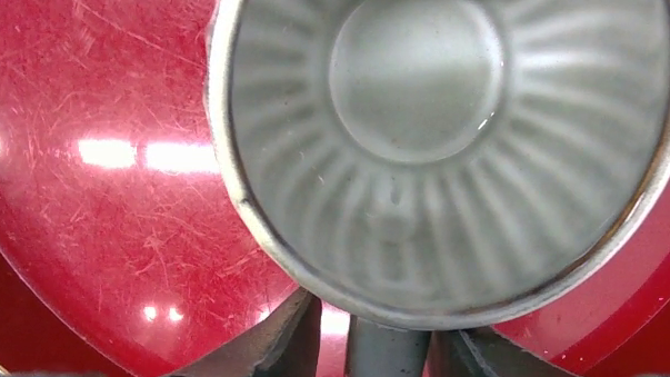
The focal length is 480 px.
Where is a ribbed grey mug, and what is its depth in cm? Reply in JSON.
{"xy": [452, 136], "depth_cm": 12.8}
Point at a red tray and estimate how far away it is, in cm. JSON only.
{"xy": [75, 136], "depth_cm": 15.8}
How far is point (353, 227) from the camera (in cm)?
11.5
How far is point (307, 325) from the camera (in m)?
0.12
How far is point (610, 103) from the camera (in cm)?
10.0
